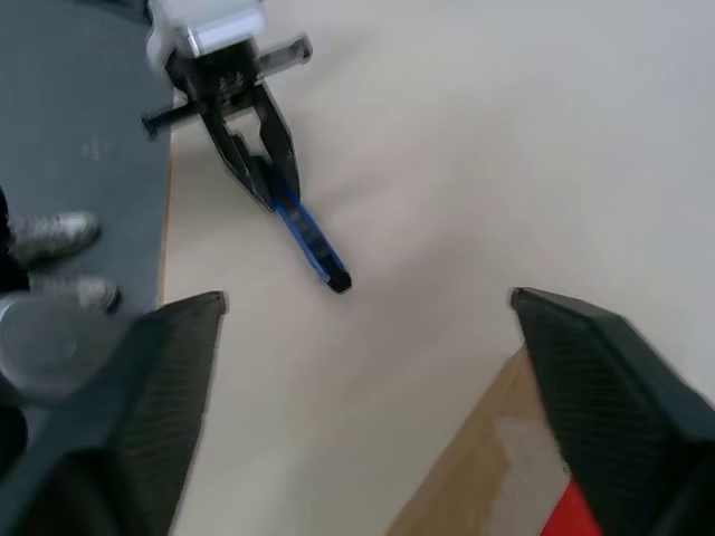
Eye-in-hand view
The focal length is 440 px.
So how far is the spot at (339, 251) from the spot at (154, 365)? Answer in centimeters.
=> 19.7 cm
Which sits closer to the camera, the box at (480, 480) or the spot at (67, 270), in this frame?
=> The box at (480, 480) sits closer.
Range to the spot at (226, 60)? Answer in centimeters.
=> 24.1 cm from the camera.
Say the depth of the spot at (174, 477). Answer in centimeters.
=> Around 7.1 cm.
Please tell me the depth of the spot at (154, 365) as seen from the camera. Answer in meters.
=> It's about 0.064 m away.
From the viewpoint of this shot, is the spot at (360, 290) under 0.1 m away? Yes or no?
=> no
